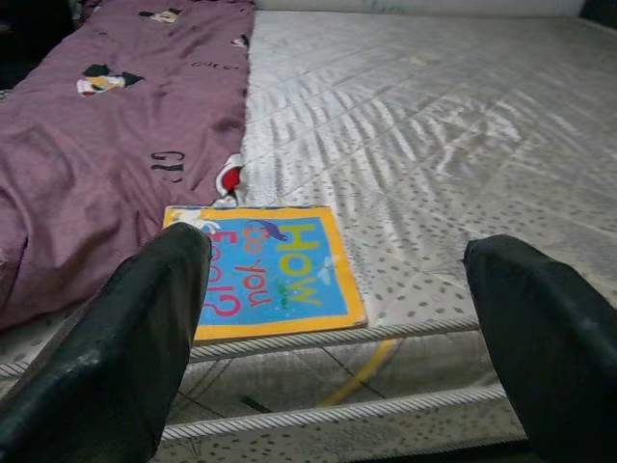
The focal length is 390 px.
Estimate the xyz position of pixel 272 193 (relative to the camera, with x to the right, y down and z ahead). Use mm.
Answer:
(-50, -44, 513)

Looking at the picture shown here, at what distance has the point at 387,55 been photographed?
1.008 metres

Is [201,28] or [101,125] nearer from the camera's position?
[101,125]

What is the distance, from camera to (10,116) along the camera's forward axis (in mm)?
610

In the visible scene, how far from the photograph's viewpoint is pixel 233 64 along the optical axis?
83.3cm

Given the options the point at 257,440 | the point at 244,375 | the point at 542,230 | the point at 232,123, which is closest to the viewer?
the point at 244,375

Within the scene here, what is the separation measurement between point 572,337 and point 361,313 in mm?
306

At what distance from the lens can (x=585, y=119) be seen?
2.470ft

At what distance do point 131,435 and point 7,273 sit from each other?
307 millimetres

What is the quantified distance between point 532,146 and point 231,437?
62.4cm

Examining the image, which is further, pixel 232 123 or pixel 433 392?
pixel 232 123

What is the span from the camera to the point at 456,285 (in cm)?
40.0

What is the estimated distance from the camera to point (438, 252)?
0.438m

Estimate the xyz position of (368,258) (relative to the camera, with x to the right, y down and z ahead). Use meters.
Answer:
(0.064, 0.034, 0.427)

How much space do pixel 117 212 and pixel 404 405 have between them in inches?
12.97

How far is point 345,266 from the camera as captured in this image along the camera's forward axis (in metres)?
0.406

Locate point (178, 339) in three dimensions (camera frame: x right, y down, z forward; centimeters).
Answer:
(-2.6, 2.2, 7.8)

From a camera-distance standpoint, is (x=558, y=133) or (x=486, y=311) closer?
(x=486, y=311)

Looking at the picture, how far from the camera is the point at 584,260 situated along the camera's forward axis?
17.23 inches

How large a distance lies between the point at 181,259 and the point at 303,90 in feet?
2.521

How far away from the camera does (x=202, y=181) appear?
48.3 centimetres

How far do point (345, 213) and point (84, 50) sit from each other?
0.745 m

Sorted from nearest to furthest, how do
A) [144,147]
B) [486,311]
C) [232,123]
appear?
[486,311] < [144,147] < [232,123]
